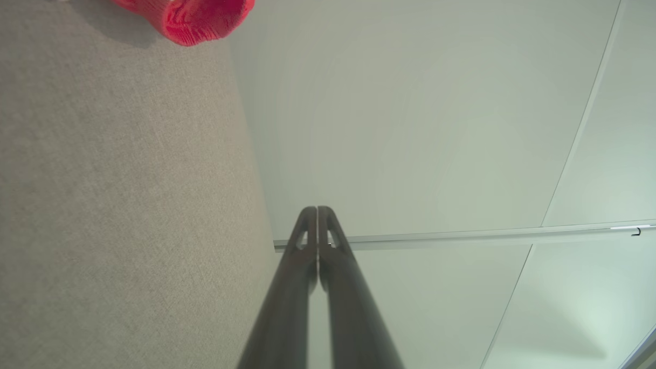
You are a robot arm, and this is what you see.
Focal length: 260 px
Distance of the spot at pixel 149,215 from the lens? Reply in plain English. -> The spot at pixel 149,215 is at a depth of 18.3 centimetres.
The garment at 192,13 is how far from the camera? Reply in plain English. -> The camera is separated from the garment at 192,13 by 18.2 centimetres.
How far off is the spot at pixel 582,146 from whoever took this picture? Reply in plain English. -> In camera coordinates, the spot at pixel 582,146 has a depth of 58.2 centimetres.
How far is the spot at pixel 56,182 from where the picture was taken? Reply in plain English. -> The spot at pixel 56,182 has a depth from the camera of 12.4 centimetres.
Give me the range from the camera to the spot at pixel 561,169. Reply in plain English. -> The z-distance from the camera to the spot at pixel 561,169 is 61.0 centimetres.
How far away from the viewer does the spot at pixel 232,330 sit? Reply in plain English. -> Along the camera's viewing axis, the spot at pixel 232,330 is 29.4 centimetres out.
